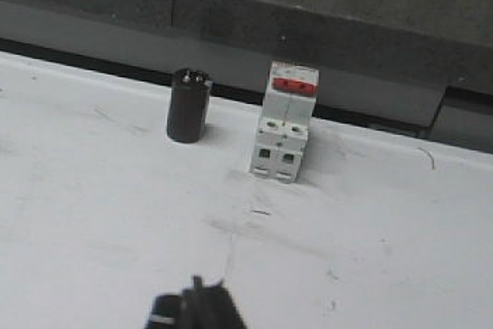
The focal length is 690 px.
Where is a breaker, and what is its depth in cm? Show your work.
Location: (281, 132)
Opposite edges: (273, 176), (296, 65)
Apparent span = √((296 - 273)² + (176 - 65)²) = 113 px
Actual span ≈ 8.4 cm
Distance = focal length × actual span / apparent span = 690 × 8.4 / 113 = 51.3 cm
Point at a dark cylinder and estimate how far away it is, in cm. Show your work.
Location: (191, 86)
Opposite edges: (182, 141), (193, 70)
Apparent span = √((193 - 182)² + (141 - 70)²) = 72 px
Actual span ≈ 5.6 cm
Distance = focal length × actual span / apparent span = 690 × 5.6 / 72 = 53.7 cm
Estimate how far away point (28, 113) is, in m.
0.547
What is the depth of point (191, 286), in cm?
42.4
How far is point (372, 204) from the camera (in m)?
0.507
